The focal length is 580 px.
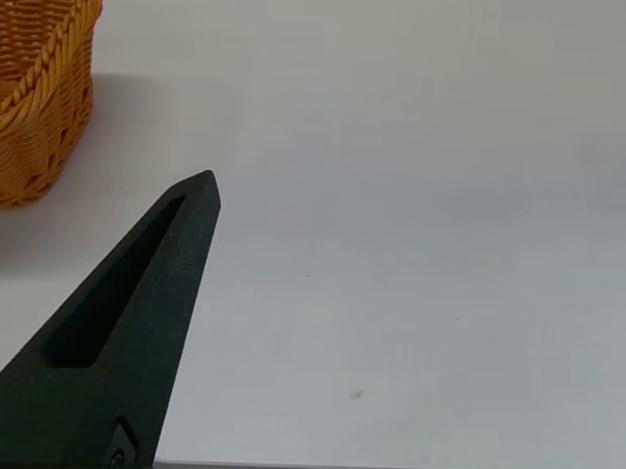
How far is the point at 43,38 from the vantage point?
0.448 m

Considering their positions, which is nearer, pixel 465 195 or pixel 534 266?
pixel 534 266

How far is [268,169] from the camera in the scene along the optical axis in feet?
1.244

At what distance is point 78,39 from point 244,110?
11.4 centimetres

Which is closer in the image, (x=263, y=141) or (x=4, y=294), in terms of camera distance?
(x=4, y=294)

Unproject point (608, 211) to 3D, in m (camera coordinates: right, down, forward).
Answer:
(0.179, -0.014, 0.330)

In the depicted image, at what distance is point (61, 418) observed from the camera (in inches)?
2.91

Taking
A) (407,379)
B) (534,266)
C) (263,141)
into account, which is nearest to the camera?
(407,379)

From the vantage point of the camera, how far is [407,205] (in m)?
0.347

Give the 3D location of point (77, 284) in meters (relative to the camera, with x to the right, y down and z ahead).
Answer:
(-0.124, 0.026, 0.327)

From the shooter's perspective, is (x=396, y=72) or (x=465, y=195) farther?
(x=396, y=72)

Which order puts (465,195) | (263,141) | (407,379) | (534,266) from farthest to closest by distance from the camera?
(263,141) > (465,195) > (534,266) > (407,379)

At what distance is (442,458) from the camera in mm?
244

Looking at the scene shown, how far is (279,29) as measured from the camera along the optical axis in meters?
0.505

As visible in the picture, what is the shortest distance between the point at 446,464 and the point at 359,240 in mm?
132

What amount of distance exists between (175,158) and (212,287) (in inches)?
4.56

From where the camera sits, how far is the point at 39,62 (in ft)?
1.132

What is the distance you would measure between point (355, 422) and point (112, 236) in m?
0.181

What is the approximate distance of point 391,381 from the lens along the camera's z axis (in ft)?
0.887

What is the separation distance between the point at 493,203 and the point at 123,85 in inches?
11.59

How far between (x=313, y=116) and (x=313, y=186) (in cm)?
7.3

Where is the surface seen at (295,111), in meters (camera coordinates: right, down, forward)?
(-0.012, -0.089, 0.421)

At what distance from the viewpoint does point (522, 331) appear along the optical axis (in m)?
0.281
